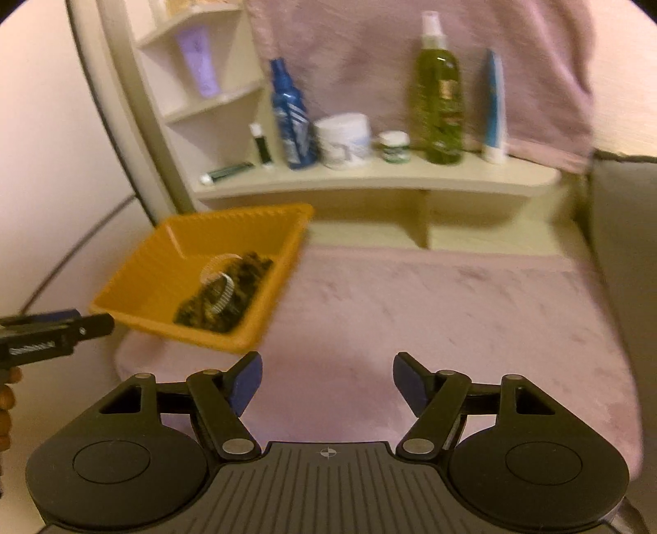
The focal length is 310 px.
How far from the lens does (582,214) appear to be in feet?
1.103

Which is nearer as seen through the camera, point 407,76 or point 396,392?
point 396,392

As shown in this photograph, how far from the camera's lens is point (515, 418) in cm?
6.0

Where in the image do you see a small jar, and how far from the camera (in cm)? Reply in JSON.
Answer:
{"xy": [394, 148], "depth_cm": 33.1}

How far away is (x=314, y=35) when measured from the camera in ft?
0.934

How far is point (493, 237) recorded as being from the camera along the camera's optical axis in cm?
36.8

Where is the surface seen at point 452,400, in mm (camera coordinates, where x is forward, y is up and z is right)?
(74, -32, 33)

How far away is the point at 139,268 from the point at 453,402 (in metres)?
0.456

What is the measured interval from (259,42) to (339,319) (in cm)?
37.1

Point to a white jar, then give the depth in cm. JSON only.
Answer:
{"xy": [345, 140], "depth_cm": 32.8}

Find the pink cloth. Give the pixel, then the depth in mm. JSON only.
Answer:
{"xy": [452, 312], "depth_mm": 290}

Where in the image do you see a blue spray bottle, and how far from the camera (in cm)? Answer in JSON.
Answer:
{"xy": [292, 119], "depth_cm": 33.6}

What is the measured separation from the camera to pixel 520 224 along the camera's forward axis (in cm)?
37.7

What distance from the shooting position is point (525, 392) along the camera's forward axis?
7.3cm

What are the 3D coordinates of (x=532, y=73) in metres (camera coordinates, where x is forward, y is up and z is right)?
(0.231, 0.241, 0.232)

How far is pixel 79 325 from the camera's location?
0.170 metres

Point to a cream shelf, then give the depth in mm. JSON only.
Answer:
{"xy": [370, 177], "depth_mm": 329}

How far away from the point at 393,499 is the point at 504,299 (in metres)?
0.299

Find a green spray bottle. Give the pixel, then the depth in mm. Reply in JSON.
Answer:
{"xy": [439, 103], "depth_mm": 272}

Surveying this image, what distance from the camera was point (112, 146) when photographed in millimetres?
444

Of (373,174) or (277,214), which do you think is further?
(277,214)

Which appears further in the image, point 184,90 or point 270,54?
point 184,90

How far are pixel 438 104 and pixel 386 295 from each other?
21.8 centimetres
